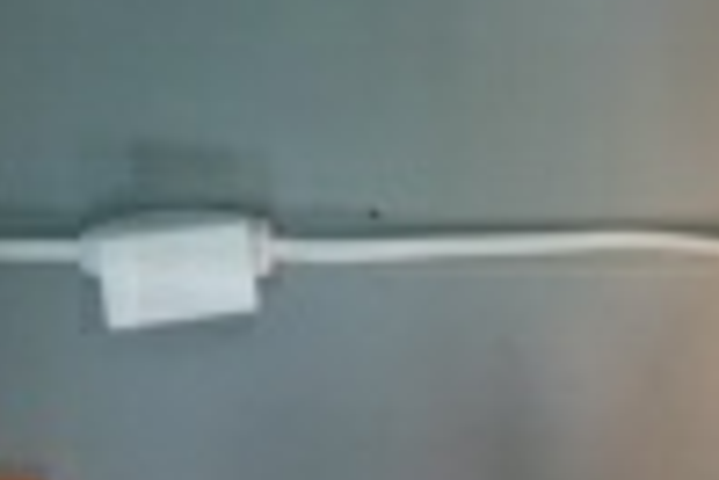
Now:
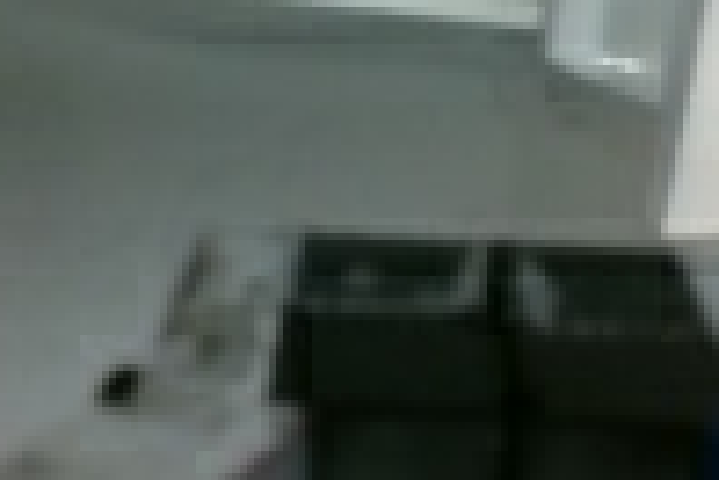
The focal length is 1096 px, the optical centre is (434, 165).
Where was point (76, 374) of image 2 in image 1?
out of view
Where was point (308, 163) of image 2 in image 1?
[15, 314]
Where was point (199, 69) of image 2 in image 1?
out of view
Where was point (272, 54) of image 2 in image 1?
out of view
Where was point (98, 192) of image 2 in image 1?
out of view
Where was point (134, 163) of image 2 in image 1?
out of view
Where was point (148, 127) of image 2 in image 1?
out of view
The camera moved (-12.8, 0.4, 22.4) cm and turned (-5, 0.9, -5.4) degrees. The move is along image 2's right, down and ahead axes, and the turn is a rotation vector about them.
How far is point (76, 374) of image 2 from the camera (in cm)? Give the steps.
Same point in image 1: out of view, so can't triangulate
Depth ≈ 15.2 cm
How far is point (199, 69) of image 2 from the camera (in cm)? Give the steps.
Same point in image 1: out of view, so can't triangulate
Depth ≈ 13.2 cm
